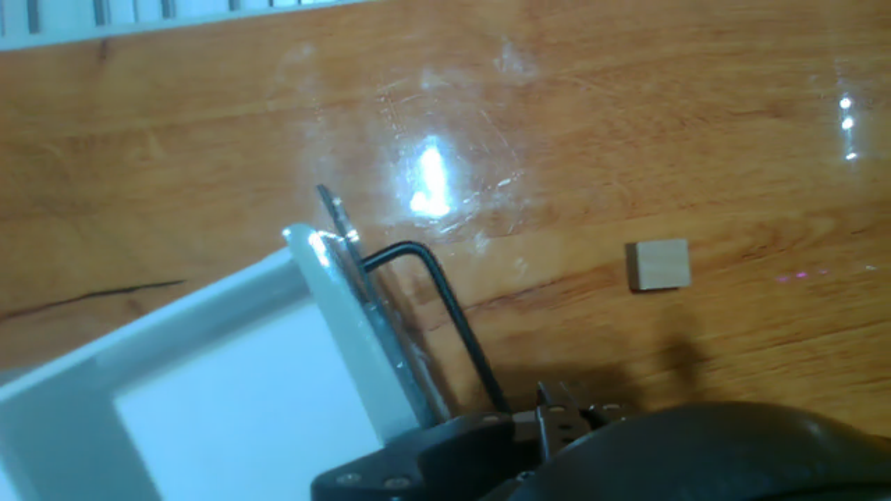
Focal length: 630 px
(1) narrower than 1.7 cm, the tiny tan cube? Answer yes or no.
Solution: No.
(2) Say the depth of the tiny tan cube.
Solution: About 38.8 cm.
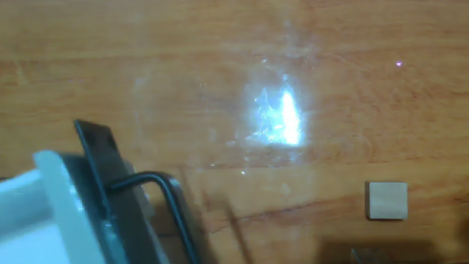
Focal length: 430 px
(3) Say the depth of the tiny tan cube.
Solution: About 34.6 cm.
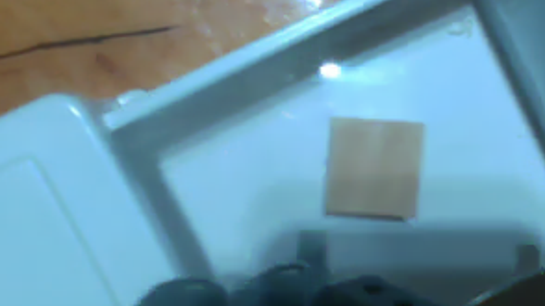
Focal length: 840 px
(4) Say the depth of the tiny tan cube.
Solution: About 31.9 cm.
